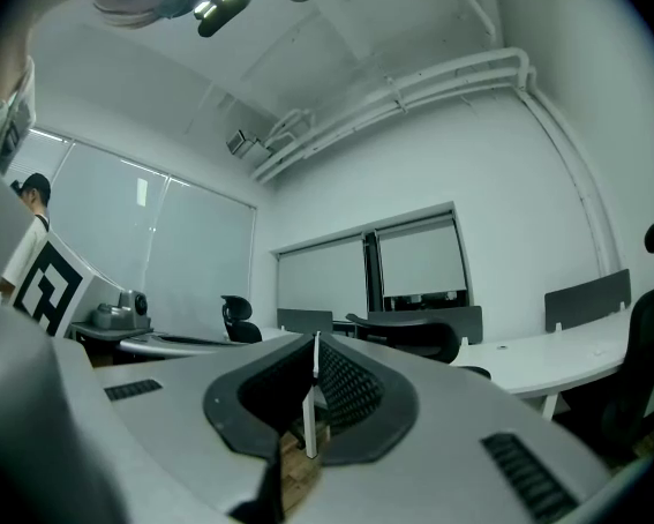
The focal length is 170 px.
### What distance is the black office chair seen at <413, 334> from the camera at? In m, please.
0.385 m

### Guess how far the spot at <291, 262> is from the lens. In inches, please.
87.3 in

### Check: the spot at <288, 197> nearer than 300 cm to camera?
yep

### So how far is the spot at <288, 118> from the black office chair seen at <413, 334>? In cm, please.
239.4 cm

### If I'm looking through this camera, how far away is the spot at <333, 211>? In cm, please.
175.3 cm

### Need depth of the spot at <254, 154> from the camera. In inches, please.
79.0 in

